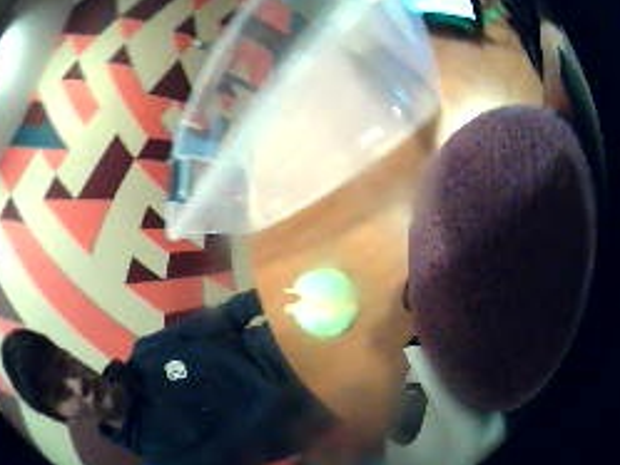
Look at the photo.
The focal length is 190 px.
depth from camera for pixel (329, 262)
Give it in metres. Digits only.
0.273
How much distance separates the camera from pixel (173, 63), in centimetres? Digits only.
117.8
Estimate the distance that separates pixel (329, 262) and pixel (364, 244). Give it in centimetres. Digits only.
5.7
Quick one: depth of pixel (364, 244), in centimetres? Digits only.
24.0
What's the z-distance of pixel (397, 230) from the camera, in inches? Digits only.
8.5
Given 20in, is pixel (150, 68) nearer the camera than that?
Nope.
